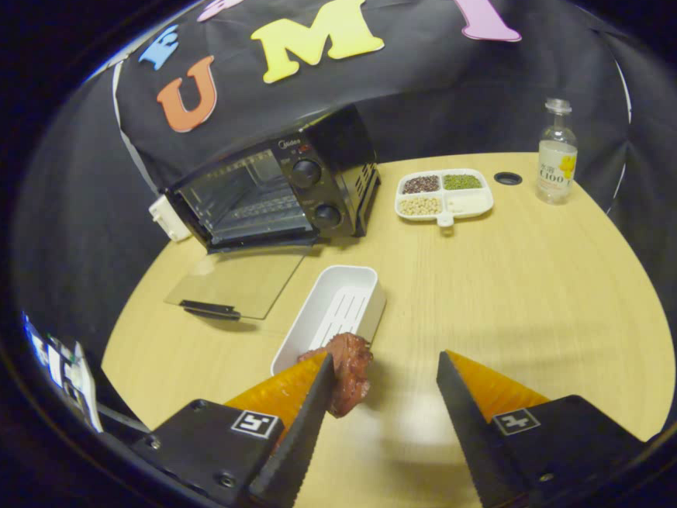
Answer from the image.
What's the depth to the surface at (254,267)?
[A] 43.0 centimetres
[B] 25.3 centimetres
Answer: [A]
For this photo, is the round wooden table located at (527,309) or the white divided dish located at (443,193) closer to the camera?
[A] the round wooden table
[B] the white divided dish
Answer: [A]
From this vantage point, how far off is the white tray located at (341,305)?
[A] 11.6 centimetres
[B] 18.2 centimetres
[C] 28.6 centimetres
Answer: [C]
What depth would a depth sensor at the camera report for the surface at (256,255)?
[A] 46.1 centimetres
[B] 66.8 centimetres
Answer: [A]
